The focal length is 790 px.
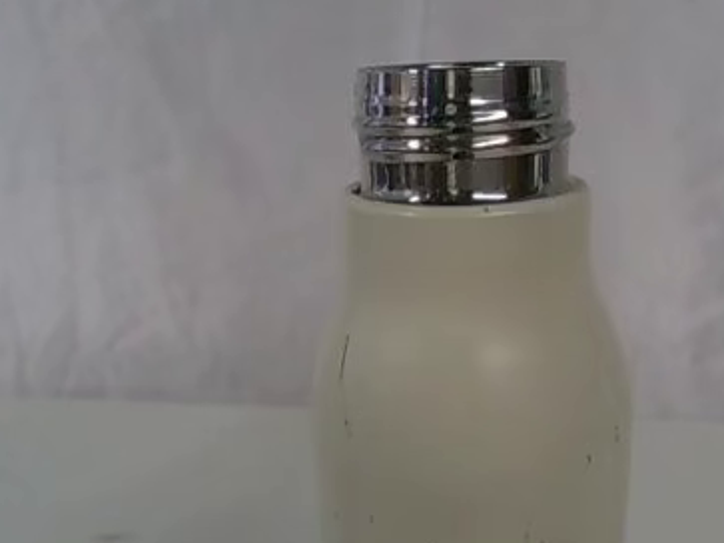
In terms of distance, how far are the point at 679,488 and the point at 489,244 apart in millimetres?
332

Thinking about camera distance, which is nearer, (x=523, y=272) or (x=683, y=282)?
(x=523, y=272)

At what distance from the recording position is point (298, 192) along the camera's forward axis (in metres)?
0.569

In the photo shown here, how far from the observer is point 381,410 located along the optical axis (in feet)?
0.447

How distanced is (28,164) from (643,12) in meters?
0.447

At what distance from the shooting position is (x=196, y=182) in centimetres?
58.8

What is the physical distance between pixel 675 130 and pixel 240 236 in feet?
1.014

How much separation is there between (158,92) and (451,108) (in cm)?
48.0

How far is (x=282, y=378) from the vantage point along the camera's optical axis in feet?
2.008

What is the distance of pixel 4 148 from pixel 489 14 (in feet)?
1.212

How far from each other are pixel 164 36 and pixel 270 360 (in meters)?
0.238

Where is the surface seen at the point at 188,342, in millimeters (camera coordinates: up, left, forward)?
(-56, 134, 626)

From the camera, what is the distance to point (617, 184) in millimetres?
510

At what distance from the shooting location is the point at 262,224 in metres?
0.583

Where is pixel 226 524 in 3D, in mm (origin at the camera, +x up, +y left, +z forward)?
(-134, 72, 413)

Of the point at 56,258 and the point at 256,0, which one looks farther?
the point at 56,258

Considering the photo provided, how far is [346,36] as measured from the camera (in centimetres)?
53.3

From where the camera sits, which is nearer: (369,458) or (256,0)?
(369,458)

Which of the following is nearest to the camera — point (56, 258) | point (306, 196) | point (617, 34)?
point (617, 34)

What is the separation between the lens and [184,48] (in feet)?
1.857

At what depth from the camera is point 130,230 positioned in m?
0.613

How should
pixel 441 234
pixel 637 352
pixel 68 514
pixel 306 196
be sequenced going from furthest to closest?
pixel 306 196, pixel 637 352, pixel 68 514, pixel 441 234

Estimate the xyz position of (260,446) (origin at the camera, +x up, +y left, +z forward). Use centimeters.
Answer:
(-11.1, 6.4, 49.6)
